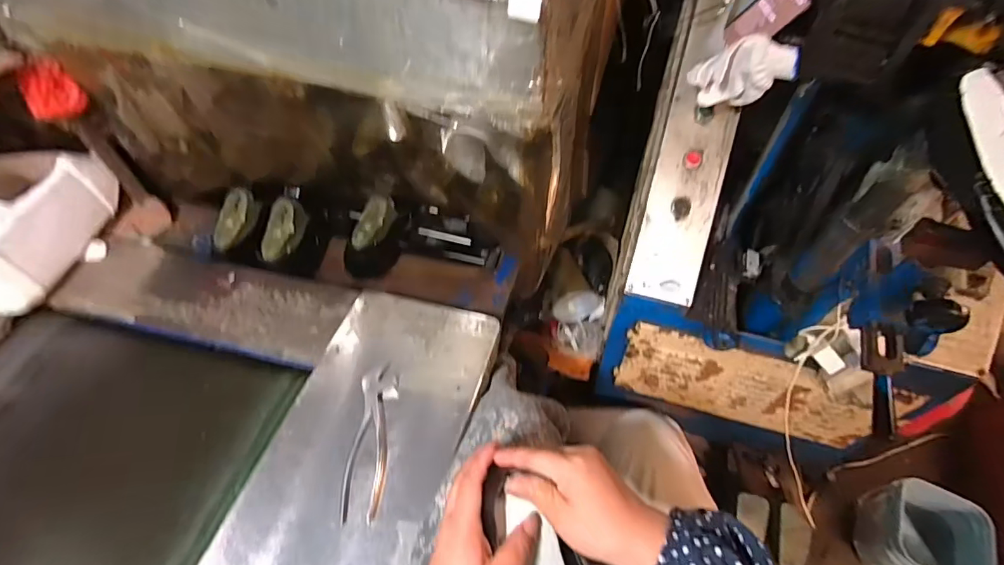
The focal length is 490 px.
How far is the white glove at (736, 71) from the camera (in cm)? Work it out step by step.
Opposite edges: (696, 103), (797, 47)
True span: about 17.6 cm
Span in pixels = sqrt((797 - 696)^2 + (103 - 47)^2) = 115 px
Depth = focal length * true span / span in pixels = 490 * 17.6 / 115 = 75.0 cm
